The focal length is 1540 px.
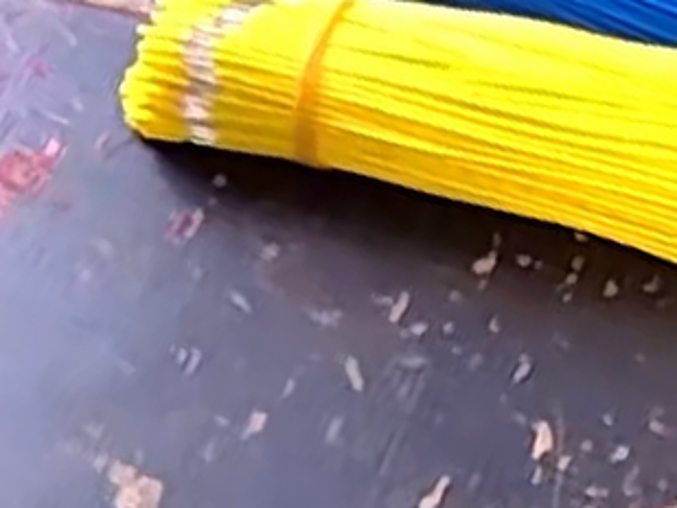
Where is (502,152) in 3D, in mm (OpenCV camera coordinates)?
(51, -32, 480)

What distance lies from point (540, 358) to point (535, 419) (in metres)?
0.023

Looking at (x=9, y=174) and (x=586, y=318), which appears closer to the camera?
(x=586, y=318)

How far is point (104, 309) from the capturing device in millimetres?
498

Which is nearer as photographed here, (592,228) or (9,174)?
(592,228)

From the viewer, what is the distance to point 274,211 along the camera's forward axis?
51.9 centimetres

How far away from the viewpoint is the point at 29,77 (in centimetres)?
57.0

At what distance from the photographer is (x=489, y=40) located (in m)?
0.491

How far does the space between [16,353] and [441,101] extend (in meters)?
0.154

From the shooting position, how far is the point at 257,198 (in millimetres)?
524

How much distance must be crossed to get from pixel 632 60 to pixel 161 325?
170 mm

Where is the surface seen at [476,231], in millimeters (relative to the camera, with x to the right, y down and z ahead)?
(45, -8, 503)

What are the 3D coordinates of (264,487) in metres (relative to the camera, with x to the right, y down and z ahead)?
(-0.021, 0.067, 0.450)

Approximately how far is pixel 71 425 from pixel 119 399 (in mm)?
16

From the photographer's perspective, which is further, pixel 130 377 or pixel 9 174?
pixel 9 174

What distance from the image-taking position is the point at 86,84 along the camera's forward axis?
1.850 ft

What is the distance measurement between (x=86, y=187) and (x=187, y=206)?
37mm

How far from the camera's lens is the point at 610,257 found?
19.36 inches

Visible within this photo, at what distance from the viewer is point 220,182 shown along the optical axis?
53.0 centimetres

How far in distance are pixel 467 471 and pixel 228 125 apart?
145 millimetres

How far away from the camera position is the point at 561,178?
0.477 metres
